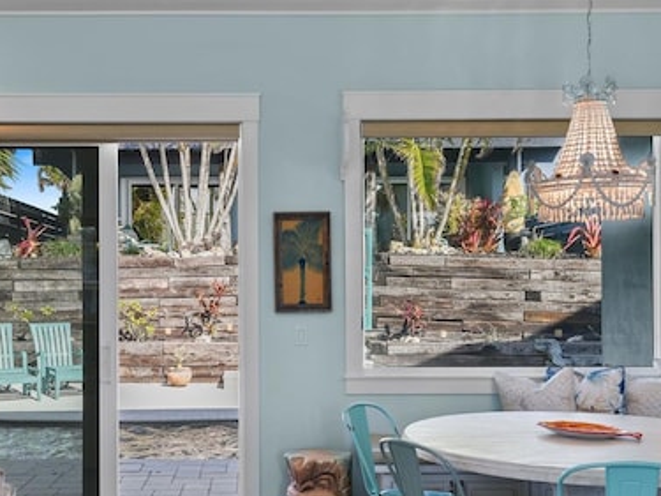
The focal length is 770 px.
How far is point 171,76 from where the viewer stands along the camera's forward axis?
4089 mm

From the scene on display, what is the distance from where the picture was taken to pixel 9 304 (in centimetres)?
413

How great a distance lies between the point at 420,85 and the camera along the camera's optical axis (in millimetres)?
4157

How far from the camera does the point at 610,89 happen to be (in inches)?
119

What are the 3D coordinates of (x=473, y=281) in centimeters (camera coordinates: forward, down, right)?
(438, 19, 80)

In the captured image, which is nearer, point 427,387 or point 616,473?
point 616,473

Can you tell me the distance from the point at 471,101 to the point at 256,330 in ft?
5.46

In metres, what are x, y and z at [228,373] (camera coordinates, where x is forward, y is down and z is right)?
(7.36, 1.22, -0.99)

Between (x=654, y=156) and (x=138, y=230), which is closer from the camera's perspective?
(x=654, y=156)

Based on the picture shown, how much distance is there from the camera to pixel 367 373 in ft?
13.4

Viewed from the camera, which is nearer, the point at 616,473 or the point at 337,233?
the point at 616,473

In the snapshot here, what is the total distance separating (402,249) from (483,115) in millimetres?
843

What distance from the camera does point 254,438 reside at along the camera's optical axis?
4.00 metres

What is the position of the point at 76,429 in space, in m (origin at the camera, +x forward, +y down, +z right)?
(4.11, 1.00, -1.40)

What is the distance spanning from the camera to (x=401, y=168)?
4.35 metres

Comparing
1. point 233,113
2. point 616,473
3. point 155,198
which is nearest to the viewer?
point 616,473

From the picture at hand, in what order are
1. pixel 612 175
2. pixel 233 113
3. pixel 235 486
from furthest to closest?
pixel 235 486 → pixel 233 113 → pixel 612 175

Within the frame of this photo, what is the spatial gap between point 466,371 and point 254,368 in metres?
1.15

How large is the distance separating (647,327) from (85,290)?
10.2ft

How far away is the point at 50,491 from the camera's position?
4070 mm

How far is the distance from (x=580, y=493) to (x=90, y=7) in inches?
130

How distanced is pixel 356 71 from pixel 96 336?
78.9 inches

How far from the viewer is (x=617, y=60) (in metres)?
4.23
